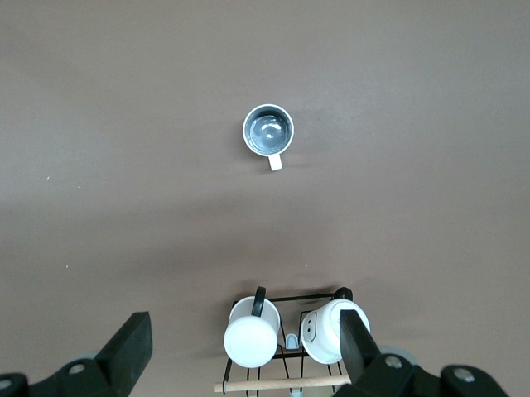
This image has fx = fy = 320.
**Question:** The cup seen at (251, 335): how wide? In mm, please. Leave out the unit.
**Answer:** 81

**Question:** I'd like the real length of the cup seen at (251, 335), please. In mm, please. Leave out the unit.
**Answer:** 123

